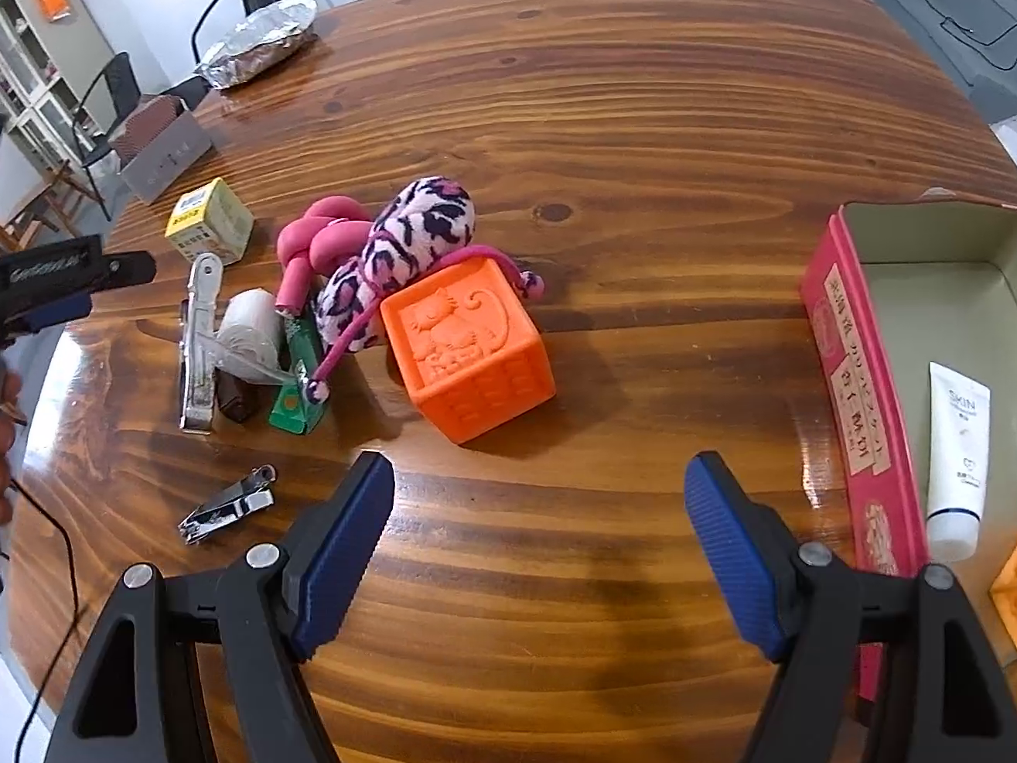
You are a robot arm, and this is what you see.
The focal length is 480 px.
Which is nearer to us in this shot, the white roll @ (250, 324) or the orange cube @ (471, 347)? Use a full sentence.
Depth-wise, of the white roll @ (250, 324) and the orange cube @ (471, 347), the nearer is the orange cube.
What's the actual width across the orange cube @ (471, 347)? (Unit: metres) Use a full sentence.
The estimated width of the orange cube @ (471, 347) is 0.053 metres.
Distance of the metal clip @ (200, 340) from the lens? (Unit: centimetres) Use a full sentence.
The range from the camera to the metal clip @ (200, 340) is 21.1 centimetres.
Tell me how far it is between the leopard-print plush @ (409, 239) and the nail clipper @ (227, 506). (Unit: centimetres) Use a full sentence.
The distance from the leopard-print plush @ (409, 239) to the nail clipper @ (227, 506) is 17.1 centimetres.
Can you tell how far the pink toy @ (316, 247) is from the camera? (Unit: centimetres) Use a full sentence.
The camera sees the pink toy @ (316, 247) at a depth of 21.7 centimetres.
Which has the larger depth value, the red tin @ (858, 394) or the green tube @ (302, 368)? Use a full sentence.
In this photo, of the red tin @ (858, 394) and the green tube @ (302, 368), the more distant one is the green tube.
